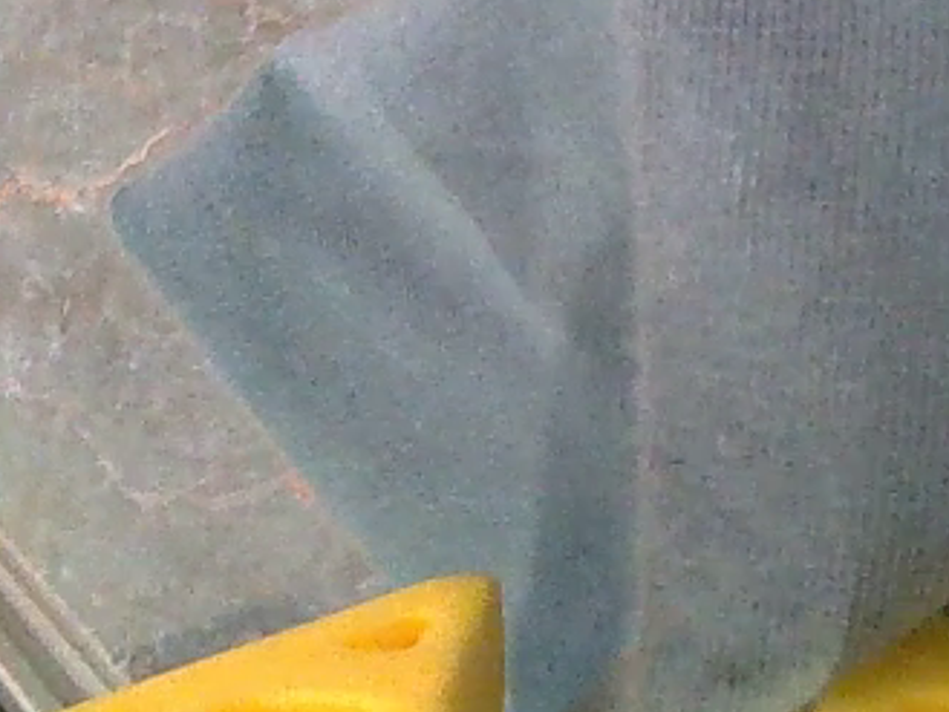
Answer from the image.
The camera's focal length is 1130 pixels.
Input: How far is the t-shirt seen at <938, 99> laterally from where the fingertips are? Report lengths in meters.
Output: Just about 0.019 m right.
